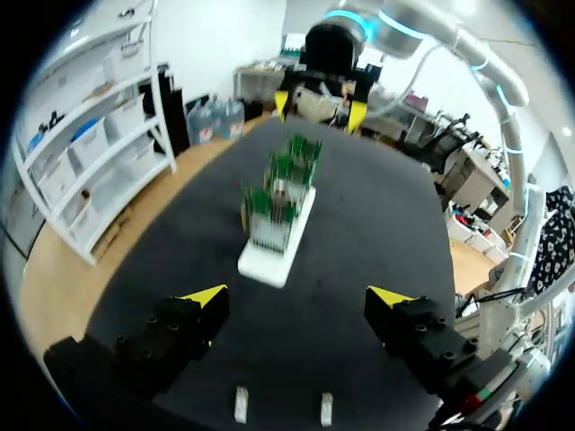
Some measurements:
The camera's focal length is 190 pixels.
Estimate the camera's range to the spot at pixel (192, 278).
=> approx. 10.4 in
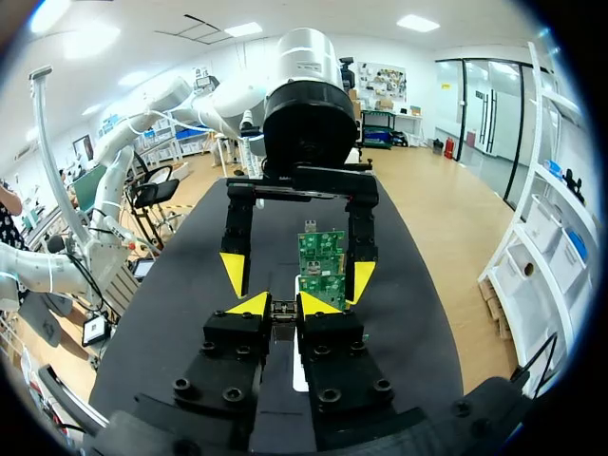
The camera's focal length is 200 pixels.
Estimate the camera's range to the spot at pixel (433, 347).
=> approx. 8.8 in
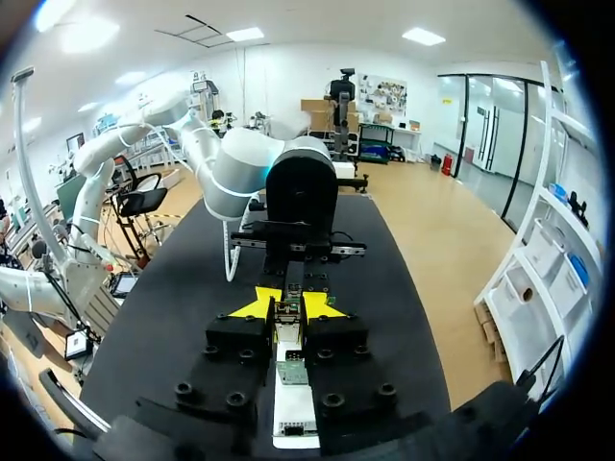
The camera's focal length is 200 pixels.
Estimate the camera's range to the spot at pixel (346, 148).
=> approx. 84.7 in
